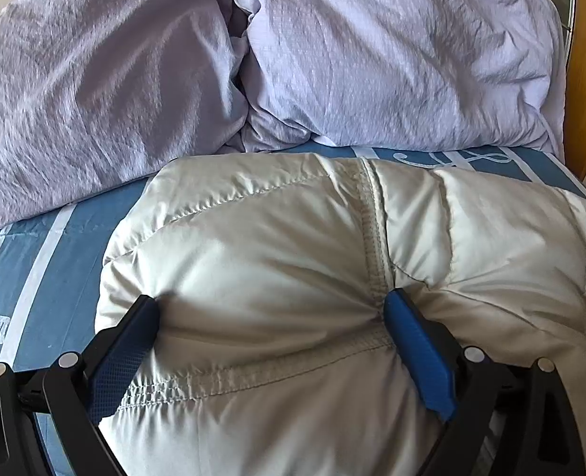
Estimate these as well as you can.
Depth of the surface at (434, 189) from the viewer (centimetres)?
12.2

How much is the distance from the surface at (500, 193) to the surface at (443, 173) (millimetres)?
31

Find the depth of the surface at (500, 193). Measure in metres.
0.112

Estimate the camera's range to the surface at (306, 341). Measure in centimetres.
9.8

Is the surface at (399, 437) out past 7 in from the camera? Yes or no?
no

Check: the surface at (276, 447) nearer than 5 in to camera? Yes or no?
yes

